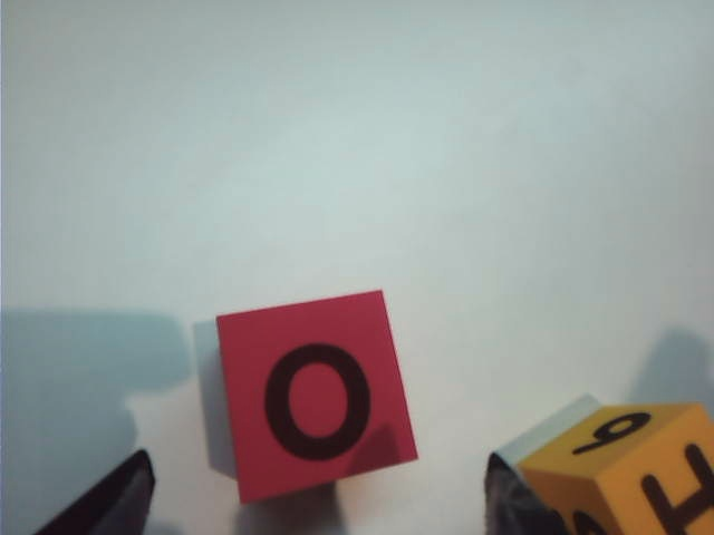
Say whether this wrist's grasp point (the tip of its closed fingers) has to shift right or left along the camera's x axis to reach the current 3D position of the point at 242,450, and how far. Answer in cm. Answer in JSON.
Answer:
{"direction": "left", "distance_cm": 2.4}

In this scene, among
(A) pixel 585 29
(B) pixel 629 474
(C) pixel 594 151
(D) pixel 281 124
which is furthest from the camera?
(A) pixel 585 29

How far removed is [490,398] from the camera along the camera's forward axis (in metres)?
0.207

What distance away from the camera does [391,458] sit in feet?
0.468

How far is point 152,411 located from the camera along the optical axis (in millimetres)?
179

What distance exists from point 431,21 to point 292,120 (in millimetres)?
94

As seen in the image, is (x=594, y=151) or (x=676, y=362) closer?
(x=676, y=362)

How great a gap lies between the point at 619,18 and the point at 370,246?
0.675 feet

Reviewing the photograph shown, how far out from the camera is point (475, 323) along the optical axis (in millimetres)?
215

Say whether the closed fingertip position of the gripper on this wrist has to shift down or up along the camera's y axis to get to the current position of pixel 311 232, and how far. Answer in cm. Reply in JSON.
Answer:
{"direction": "up", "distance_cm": 5.3}

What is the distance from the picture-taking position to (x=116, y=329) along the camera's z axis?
184 millimetres

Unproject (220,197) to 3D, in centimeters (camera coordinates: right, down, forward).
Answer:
(-6.0, -2.9, 20.6)

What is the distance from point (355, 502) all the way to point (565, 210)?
16.0cm

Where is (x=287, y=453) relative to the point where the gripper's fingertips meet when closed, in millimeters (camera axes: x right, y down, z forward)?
(-12, 12, 42)

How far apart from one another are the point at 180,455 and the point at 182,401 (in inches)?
0.71

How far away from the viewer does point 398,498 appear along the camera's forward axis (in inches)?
7.42

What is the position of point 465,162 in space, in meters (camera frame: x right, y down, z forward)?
(0.046, -0.050, 0.237)

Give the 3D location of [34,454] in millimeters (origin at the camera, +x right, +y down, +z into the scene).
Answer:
(-110, 61, 168)

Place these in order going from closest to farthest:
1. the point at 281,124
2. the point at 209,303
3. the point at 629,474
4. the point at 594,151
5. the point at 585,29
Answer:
the point at 629,474 < the point at 209,303 < the point at 281,124 < the point at 594,151 < the point at 585,29

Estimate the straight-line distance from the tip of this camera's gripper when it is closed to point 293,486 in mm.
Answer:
46

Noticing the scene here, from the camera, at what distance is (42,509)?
0.164 meters

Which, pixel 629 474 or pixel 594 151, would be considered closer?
pixel 629 474

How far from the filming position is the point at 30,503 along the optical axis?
0.537 feet

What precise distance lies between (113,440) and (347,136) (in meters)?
0.151

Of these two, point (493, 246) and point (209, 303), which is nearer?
point (209, 303)

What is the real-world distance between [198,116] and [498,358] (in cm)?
16.2

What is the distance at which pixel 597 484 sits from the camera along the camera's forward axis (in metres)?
0.155
